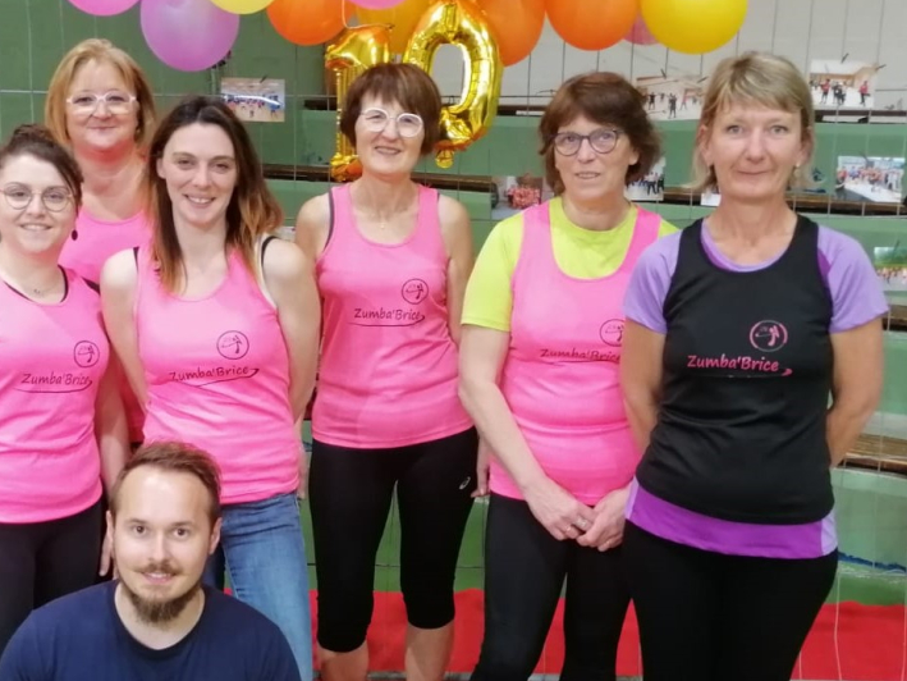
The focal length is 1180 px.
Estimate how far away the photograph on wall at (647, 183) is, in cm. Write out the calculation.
Opposite edges: (661, 156), (661, 201)
Physical span ~ 10.8 cm
Span in the image = 201 - 156 = 45 px
Depth = focal length * physical span / span in the image = 1180 * 10.8 / 45 = 283.2 cm
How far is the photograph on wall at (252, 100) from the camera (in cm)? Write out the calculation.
Opposite edges: (220, 96), (286, 96)
Physical span ~ 15.8 cm
Span in the image = 286 - 220 = 66 px
Depth = focal length * physical span / span in the image = 1180 * 15.8 / 66 = 282.5 cm
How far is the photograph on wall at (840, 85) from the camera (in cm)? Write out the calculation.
Opposite edges: (808, 69), (881, 69)
Physical span ~ 15.9 cm
Span in the image = 881 - 808 = 73 px
Depth = focal length * physical span / span in the image = 1180 * 15.9 / 73 = 257.0 cm
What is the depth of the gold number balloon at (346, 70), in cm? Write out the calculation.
Opposite edges: (347, 26), (354, 179)
Physical span ~ 34.7 cm
Span in the image = sqrt((354 - 347)**2 + (179 - 26)**2) = 153 px
Depth = focal length * physical span / span in the image = 1180 * 34.7 / 153 = 267.6 cm
